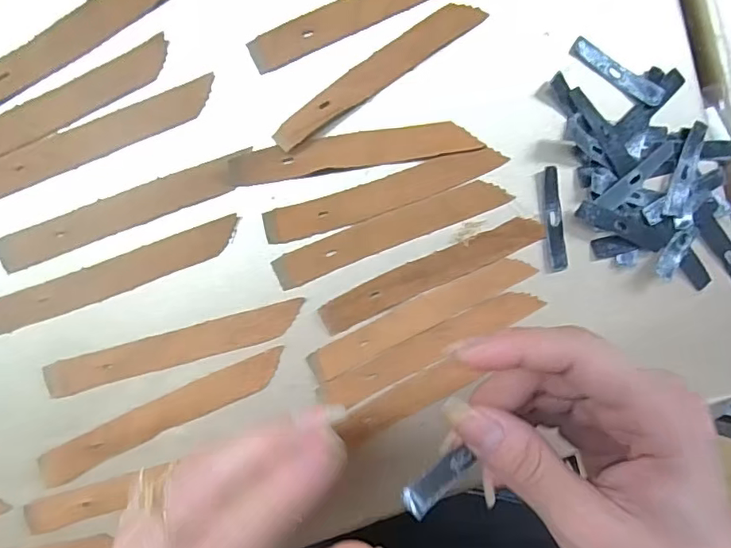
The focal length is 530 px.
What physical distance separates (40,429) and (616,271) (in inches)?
11.91

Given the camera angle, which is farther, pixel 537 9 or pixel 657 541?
pixel 537 9

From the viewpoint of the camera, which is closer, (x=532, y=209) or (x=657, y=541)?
(x=657, y=541)

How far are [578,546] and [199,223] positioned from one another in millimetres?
207

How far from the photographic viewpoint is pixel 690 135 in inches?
11.00

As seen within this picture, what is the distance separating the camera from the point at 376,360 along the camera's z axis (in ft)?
0.900

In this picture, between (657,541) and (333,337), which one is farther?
(333,337)

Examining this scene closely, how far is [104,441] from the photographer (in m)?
0.260

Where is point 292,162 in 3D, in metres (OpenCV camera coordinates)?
(-0.036, -0.055, 0.260)

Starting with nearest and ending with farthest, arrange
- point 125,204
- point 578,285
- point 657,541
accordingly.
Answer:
point 657,541, point 125,204, point 578,285

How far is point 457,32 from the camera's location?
267mm

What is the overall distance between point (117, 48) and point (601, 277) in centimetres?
26.7

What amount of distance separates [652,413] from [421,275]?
12.9 centimetres

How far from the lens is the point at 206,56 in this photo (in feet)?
0.829

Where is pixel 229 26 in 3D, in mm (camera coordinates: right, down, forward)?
(-65, -118, 252)

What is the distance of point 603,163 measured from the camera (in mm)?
276

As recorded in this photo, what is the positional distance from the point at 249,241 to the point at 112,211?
2.62 inches

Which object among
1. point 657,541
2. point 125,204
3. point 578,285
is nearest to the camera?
point 657,541

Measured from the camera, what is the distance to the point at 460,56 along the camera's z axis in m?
0.267

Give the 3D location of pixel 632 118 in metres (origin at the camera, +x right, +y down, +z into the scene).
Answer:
(0.140, -0.081, 0.279)

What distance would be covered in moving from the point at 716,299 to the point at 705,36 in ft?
0.464

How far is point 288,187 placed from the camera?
263mm

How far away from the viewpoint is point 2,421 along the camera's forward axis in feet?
0.838
